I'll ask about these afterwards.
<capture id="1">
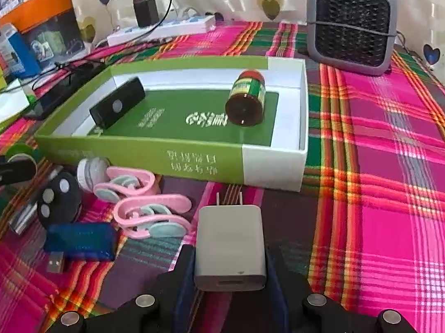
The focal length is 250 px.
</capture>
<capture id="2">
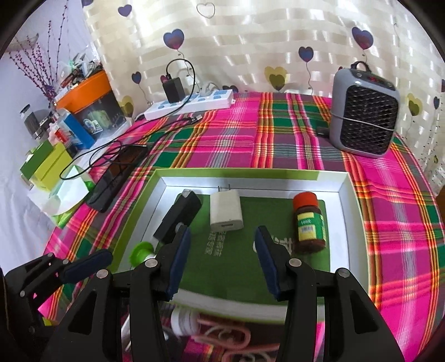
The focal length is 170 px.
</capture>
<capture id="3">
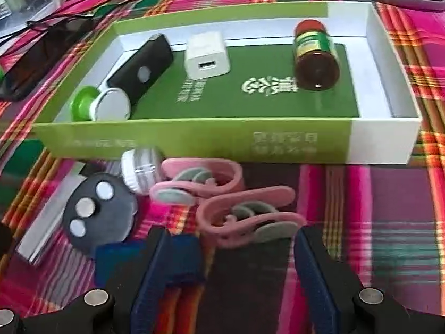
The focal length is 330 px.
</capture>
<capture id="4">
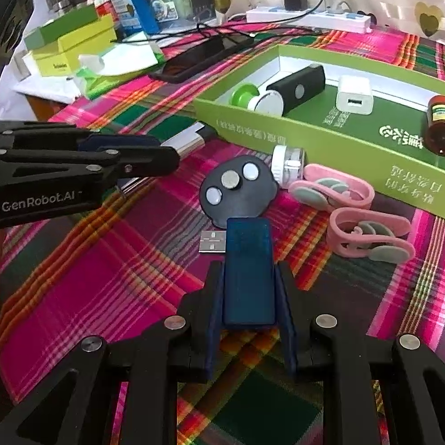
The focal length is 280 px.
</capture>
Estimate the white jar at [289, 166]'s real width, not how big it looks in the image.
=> roughly 2.0 centimeters
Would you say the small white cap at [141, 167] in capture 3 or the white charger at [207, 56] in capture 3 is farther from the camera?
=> The white charger is deeper.
